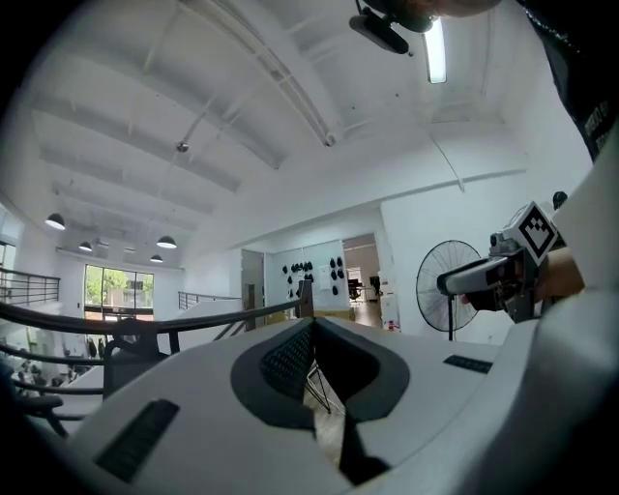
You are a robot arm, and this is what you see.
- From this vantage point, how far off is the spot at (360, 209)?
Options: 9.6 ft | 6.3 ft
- 6.3 ft
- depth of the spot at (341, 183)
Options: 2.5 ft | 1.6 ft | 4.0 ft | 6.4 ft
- 6.4 ft
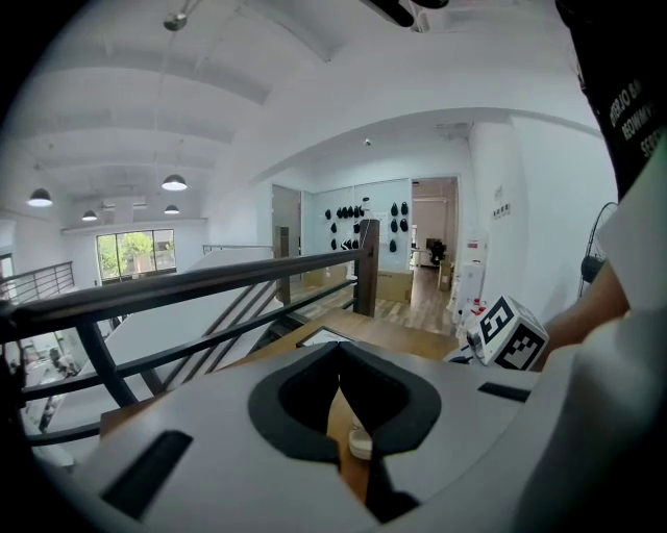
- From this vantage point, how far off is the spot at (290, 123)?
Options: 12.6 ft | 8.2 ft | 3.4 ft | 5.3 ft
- 5.3 ft
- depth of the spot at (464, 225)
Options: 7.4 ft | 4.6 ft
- 7.4 ft
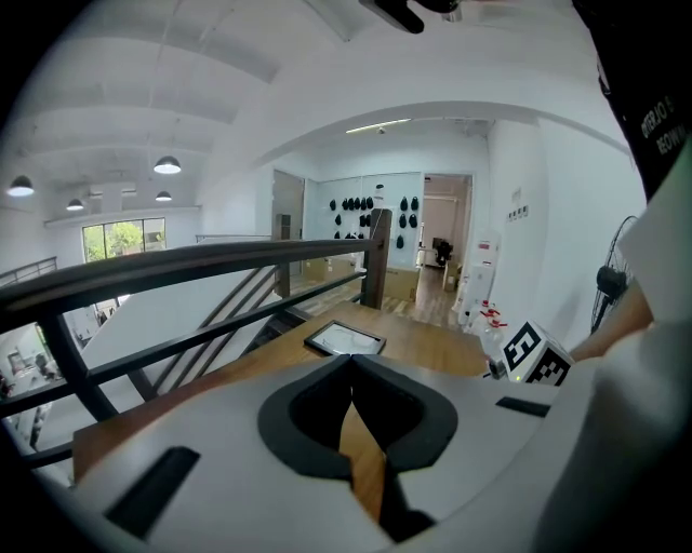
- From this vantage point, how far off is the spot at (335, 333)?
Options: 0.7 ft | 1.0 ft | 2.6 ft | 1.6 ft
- 1.6 ft
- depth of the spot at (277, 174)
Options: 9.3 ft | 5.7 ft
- 9.3 ft
